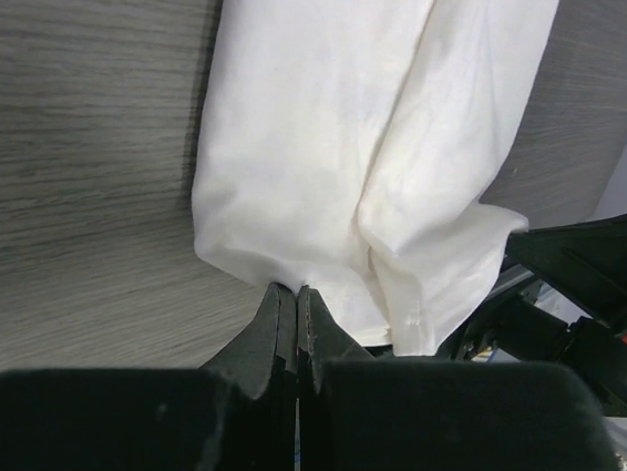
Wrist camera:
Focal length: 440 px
Question: how far behind point [261, 166], depth-wise, is point [445, 83]?
Answer: 4.0 centimeters

Question: Determine whether point [173, 227] is positioned farther from the camera than point [502, 126]. True or false?
Answer: false

Question: Which is farther out, point [127, 203] or point [386, 124]?
Answer: point [386, 124]

Question: how far is it point [502, 126] to point [445, 83]
Answer: 8.6 centimeters

Question: In three-dimensional space, how far apart are point [167, 30] and point [127, 203]?
Answer: 5.8 centimeters

Question: Less than 7 centimeters from the camera: is that where point [167, 30] is? True or false?
Answer: false

Question: Judging from the image, how far is point [386, 124] from point [261, 166]?
Answer: 7.2 centimeters

